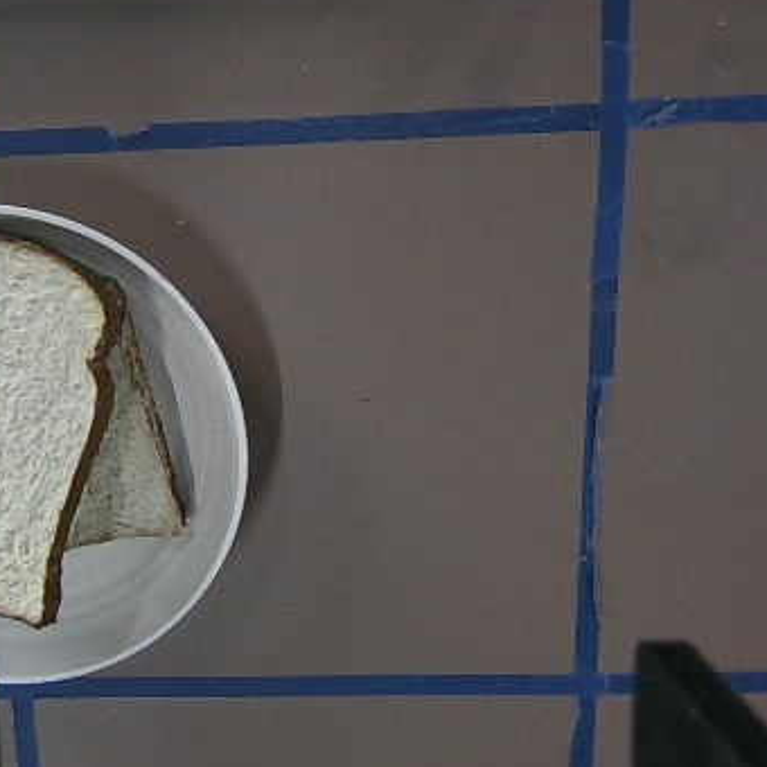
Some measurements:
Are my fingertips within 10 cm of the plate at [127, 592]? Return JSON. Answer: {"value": false}
